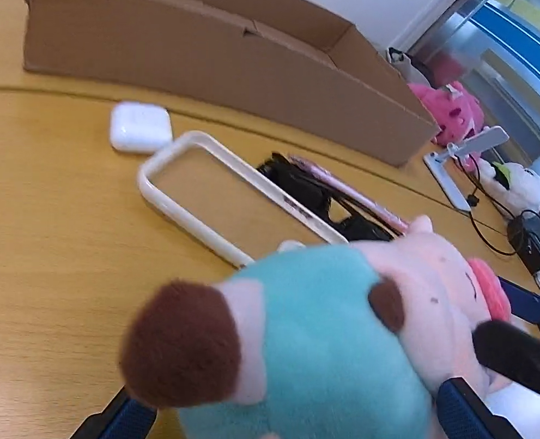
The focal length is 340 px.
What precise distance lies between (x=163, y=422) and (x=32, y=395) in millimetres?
59

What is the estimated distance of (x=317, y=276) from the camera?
9.8 cm

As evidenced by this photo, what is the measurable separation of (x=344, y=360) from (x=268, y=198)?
0.562 feet

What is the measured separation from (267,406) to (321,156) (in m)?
0.273

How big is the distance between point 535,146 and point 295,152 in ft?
2.626

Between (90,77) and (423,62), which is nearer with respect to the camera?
(90,77)

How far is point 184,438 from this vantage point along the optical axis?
0.118 metres

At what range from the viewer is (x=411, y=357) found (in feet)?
0.293

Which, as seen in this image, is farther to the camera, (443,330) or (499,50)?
(499,50)

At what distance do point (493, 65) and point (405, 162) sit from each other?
79.1 centimetres

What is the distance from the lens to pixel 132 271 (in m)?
0.157

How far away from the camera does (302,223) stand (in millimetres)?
245

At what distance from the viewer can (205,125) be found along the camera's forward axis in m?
0.264

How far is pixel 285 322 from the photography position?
87 millimetres

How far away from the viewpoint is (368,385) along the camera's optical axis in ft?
0.265

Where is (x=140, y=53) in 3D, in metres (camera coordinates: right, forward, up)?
(-0.101, 0.228, 0.133)

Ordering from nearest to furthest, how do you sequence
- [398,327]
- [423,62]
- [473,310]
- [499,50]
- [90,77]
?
[398,327]
[473,310]
[90,77]
[499,50]
[423,62]

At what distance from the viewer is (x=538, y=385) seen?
8.0 cm

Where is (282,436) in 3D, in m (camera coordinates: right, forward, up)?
(0.003, 0.076, -0.057)

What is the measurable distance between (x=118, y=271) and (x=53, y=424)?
80mm

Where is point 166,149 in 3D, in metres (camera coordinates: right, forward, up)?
(-0.069, 0.215, 0.048)

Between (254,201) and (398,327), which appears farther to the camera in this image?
(254,201)

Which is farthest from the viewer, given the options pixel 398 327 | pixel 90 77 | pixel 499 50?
pixel 499 50
